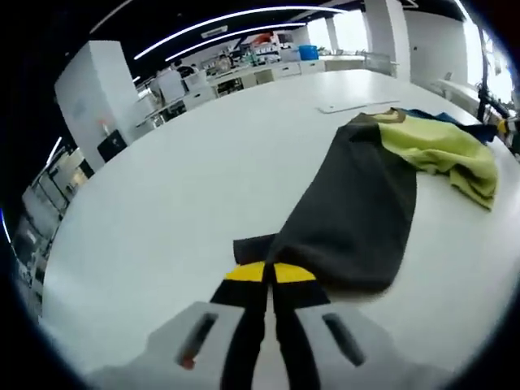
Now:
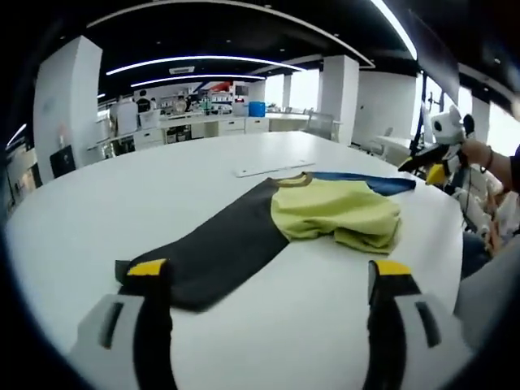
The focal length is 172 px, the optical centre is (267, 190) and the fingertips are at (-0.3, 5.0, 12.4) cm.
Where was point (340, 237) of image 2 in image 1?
[456, 179]
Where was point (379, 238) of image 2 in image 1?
[487, 184]
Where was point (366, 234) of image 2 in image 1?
[477, 177]
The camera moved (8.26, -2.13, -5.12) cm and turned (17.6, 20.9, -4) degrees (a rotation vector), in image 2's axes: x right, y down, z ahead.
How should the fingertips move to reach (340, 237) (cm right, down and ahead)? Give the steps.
In image 1: (456, 179)
Lens distortion: too large to triangulate
Depth by eye ≈ 25.4 cm
Right of the camera ≈ 11.9 cm
Down from the camera ≈ 7.6 cm
From the fingertips = (right, down, depth) − fingertips = (11.9, 7.6, 25.4) − (-0.3, 5.0, 12.4) = (12.2, 2.6, 13.0) cm
Between the fingers? no
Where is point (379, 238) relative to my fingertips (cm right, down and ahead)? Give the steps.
In image 1: (487, 184)
Lens distortion: too large to triangulate
Depth by eye ≈ 23.7 cm
Right of the camera ≈ 19.0 cm
Down from the camera ≈ 8.1 cm
From the fingertips = (right, down, depth) − fingertips = (19.0, 8.1, 23.7) − (-0.3, 5.0, 12.4) = (19.3, 3.1, 11.3) cm
Between the fingers? no
